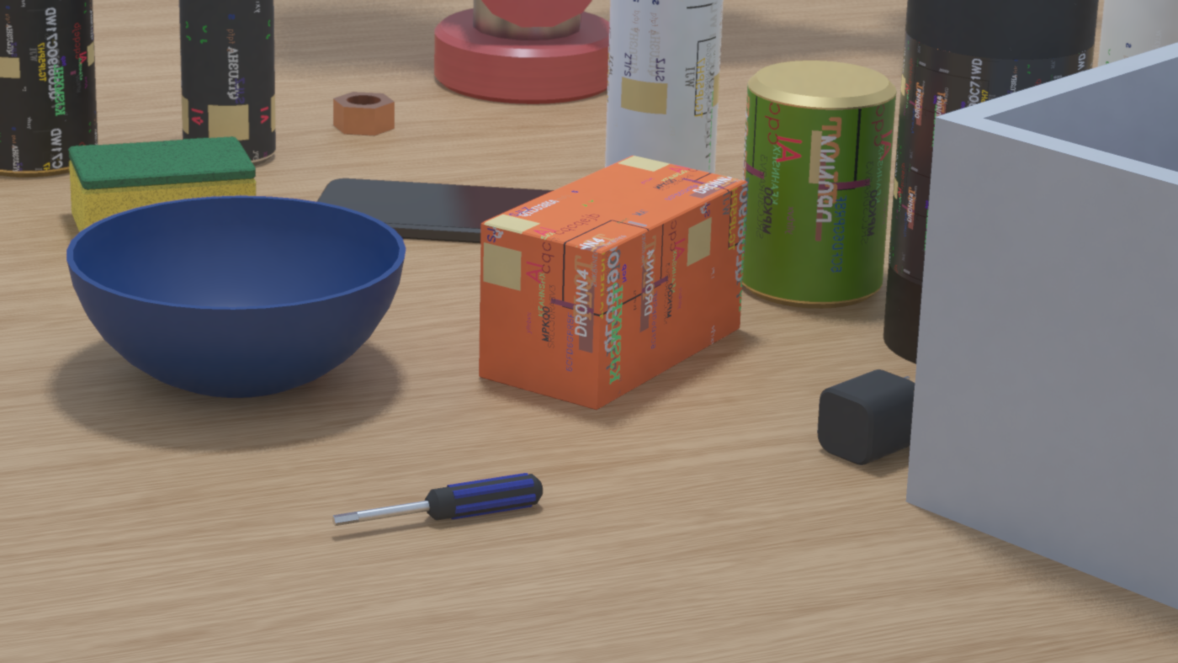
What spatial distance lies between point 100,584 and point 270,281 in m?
0.286

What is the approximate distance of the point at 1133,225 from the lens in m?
1.051

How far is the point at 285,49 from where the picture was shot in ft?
5.904

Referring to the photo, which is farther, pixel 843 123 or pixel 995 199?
pixel 843 123

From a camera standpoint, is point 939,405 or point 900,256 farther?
point 900,256

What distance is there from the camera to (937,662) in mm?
1033

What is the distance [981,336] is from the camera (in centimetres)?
111.6

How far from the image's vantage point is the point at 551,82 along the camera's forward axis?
66.62 inches

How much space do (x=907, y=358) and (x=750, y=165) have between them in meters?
0.132

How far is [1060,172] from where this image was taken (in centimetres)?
106.9

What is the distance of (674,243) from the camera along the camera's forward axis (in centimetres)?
127.5

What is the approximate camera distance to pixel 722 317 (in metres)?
1.332

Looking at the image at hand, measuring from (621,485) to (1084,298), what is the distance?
0.220 m

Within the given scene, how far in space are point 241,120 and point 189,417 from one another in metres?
0.358

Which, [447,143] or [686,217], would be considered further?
[447,143]

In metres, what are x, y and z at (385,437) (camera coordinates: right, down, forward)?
(-0.090, 0.047, 1.214)

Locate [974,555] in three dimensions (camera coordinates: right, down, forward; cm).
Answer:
(15.7, 9.1, 112.0)

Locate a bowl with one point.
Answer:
(236, 273)

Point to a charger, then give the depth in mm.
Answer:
[867, 416], 1189 mm
